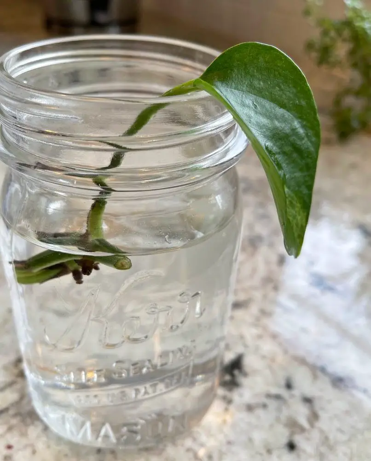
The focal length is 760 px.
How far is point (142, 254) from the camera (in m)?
0.302
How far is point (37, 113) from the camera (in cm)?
27.1
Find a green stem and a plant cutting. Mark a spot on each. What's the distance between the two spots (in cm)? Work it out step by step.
Green stem: at (93, 220), depth ≈ 29.0 cm
Plant cutting: at (264, 126), depth ≈ 24.4 cm
Difference across the image ≈ 6.7 cm
Depth difference = 29.0 - 24.4 = 4.6 cm
Straight-line distance = √(difference across the image² + depth difference²) = √(6.7² + 4.6²) = 8.1 cm
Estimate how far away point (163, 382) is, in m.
0.333
